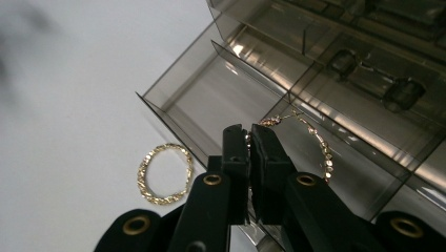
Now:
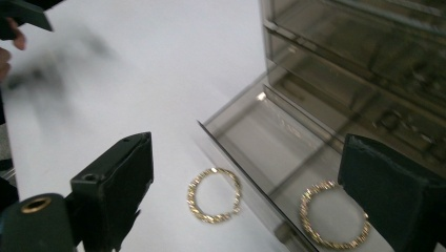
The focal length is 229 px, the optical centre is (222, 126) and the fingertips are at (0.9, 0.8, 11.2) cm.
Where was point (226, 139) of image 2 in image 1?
[177, 110]
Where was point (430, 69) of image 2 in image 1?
out of view
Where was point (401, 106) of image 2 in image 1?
[355, 41]
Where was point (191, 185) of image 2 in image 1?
[142, 165]
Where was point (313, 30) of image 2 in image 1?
out of view
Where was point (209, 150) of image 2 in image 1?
[159, 124]
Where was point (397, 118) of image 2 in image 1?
[352, 58]
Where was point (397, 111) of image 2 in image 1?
[352, 50]
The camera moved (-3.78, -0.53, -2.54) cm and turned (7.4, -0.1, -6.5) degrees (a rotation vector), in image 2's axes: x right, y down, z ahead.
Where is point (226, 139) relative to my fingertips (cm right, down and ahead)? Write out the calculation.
Same point in image 1: (177, 110)
Lens distortion: small
Corrected for the turn = (177, 110) rotated by (-7.4, 0.1, 6.5) degrees = (178, 135)
Disparity in x = 178 - 226 = -48 px
Pixels from centre = 178 - 222 = -44 px
Depth = (focal length · move right - pixels from centre · move ahead) / disparity = (229 · (-3.78) - (-44) · (-2.54)) / (-48) = (-865.62 - 111.76) / (-48) = -977.38 / (-48) = 20.4 cm
Right of the camera = (x - centre x) · depth / focal length = (226 - 222) · 20.4 / 229 = 0.4 cm
Down from the camera = (y - centre y) · depth / focal length = (139 - 126) · 20.4 / 229 = 1.2 cm
From the fingertips = (right, down, depth) - fingertips = (0.4, 1.2, 20.4) - (0.9, 0.8, 11.2) = (-0.5, 0.4, 9.2) cm
Would closing now pinch that exact spot? no
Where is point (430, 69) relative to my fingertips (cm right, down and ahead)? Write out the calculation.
Same point in image 1: out of view, so can't triangulate
Estimated depth ≈ 9.4 cm
Right of the camera = (x - centre x) · depth / focal length = (430 - 222) · 9.4 / 229 = 8.5 cm
Down from the camera = (y - centre y) · depth / focal length = (69 - 126) · 9.4 / 229 = -2.3 cm
From the fingertips = (right, down, depth) - fingertips = (8.5, -2.3, 9.4) - (0.9, 0.8, 11.2) = (7.6, -3.1, -1.8) cm
Would closing now pinch that exact spot? no
